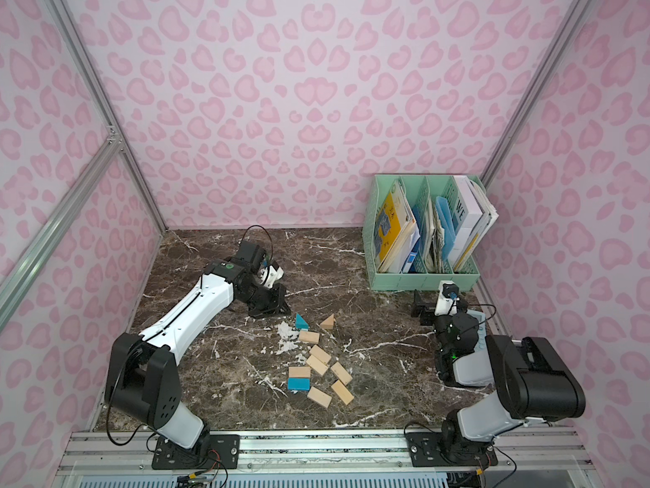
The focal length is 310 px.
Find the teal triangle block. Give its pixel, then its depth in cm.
(301, 323), 94.9 cm
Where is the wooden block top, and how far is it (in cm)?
(304, 336), 93.4 cm
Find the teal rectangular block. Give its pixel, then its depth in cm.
(293, 383), 84.5 cm
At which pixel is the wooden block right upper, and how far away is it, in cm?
(339, 370), 86.9 cm
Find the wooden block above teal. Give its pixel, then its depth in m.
(294, 372), 0.865 m
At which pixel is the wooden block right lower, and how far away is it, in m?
(338, 386), 0.839 m
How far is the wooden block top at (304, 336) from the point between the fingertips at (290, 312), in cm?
15.2
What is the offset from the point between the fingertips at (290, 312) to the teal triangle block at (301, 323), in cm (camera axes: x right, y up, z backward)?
3.2, -5.7, -12.8
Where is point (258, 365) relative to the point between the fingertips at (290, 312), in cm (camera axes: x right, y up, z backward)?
-9.2, -16.1, -6.7
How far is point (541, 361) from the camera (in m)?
0.52
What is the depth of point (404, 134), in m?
0.99
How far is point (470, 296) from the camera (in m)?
1.03
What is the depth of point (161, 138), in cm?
99.1
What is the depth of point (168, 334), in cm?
47.5
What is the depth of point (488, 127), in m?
0.96
